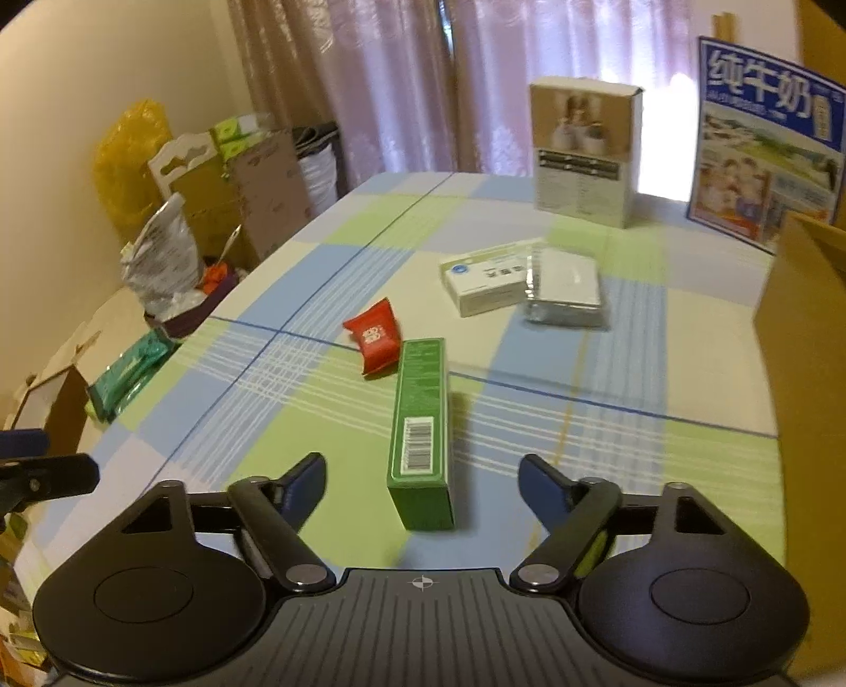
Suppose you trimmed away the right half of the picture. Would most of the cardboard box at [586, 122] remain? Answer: no
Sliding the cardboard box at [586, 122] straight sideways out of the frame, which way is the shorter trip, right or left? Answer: right
